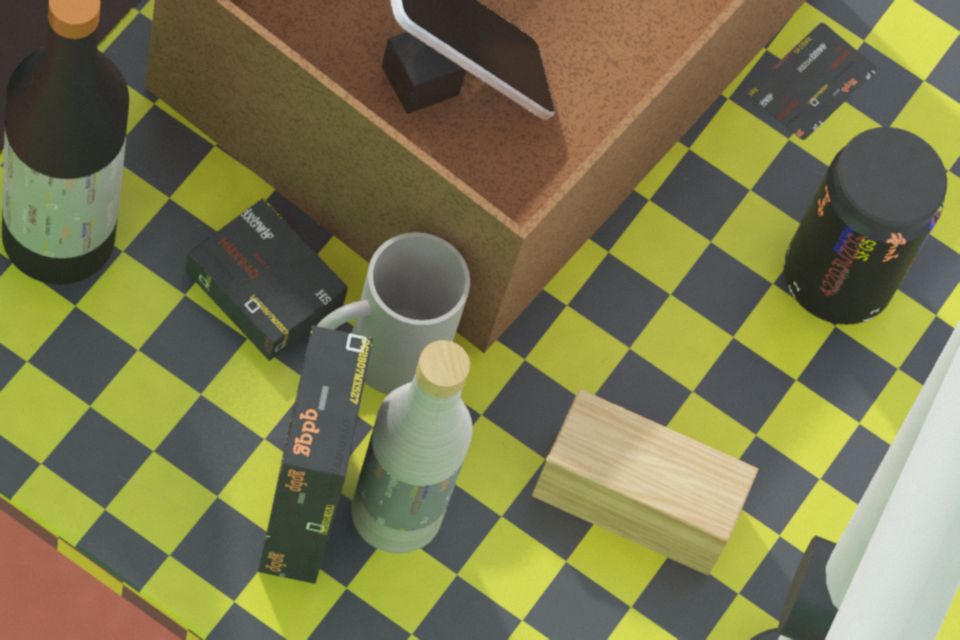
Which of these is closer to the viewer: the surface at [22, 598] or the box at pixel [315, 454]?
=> the box at pixel [315, 454]
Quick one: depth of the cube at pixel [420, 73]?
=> 7.4 feet
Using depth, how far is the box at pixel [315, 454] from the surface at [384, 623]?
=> 0.6 feet
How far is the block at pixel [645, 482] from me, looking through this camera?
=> 7.0 feet
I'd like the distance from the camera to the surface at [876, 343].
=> 7.4 feet
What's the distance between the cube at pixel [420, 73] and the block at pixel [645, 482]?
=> 1.1 feet
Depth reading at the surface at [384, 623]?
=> 7.0 feet
